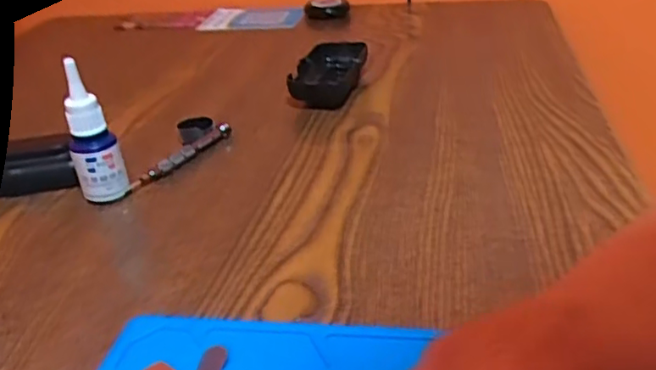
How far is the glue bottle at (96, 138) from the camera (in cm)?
40.2
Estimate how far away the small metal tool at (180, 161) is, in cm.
45.9
